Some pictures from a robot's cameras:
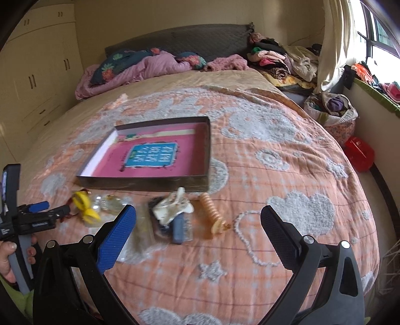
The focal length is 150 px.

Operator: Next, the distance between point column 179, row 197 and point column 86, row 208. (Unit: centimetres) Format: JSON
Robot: {"estimate_cm": 16.5}
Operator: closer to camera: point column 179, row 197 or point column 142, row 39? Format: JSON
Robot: {"estimate": "point column 179, row 197"}
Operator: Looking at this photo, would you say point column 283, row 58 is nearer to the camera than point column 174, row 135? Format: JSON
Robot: {"estimate": false}
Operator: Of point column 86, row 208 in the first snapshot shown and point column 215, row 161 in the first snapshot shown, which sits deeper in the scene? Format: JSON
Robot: {"estimate": "point column 215, row 161 in the first snapshot shown"}
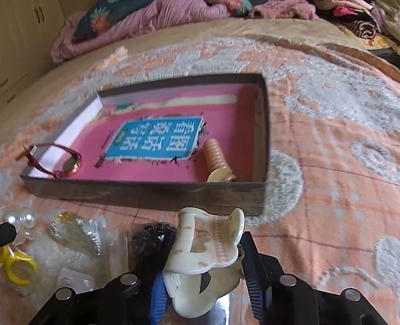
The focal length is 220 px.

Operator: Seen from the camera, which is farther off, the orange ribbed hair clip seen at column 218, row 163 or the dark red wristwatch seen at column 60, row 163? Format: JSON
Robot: {"estimate": "dark red wristwatch"}
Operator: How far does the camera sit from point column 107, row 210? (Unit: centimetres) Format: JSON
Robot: {"estimate_cm": 20.6}
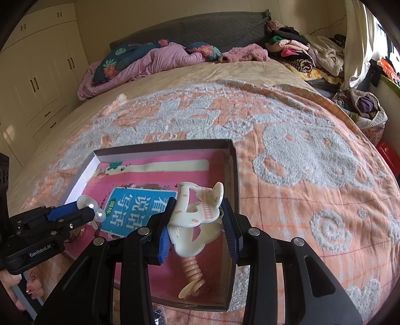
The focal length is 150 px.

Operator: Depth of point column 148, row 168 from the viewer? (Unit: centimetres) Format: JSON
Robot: {"estimate_cm": 26.9}
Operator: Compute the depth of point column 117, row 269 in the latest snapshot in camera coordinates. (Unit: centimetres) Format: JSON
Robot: {"estimate_cm": 13.8}
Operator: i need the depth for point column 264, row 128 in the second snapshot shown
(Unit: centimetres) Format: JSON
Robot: {"estimate_cm": 21.4}
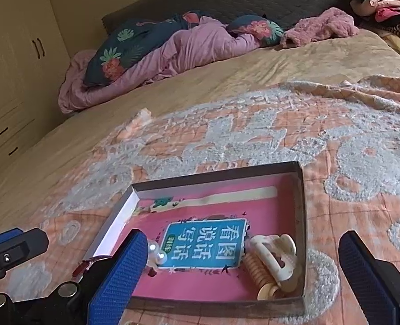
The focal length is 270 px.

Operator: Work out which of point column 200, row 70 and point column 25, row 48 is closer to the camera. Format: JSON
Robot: {"estimate": "point column 200, row 70"}
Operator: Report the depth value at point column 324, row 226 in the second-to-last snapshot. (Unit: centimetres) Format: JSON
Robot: {"estimate_cm": 13.4}
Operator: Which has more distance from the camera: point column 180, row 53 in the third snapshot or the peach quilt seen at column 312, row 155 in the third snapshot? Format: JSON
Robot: {"estimate": "point column 180, row 53 in the third snapshot"}
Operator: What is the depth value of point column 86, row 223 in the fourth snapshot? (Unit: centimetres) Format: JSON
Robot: {"estimate_cm": 50.2}
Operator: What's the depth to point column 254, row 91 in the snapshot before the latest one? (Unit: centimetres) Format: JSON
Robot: {"estimate_cm": 46.3}
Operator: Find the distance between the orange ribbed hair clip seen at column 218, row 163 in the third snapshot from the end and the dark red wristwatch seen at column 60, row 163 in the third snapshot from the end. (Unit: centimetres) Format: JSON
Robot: {"estimate_cm": 24.3}
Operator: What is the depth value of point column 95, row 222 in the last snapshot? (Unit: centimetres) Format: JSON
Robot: {"estimate_cm": 49.2}
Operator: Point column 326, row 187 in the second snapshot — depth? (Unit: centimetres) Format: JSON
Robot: {"estimate_cm": 17.5}
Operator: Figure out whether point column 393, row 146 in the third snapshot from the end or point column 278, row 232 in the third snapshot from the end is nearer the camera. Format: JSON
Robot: {"estimate": "point column 278, row 232 in the third snapshot from the end"}
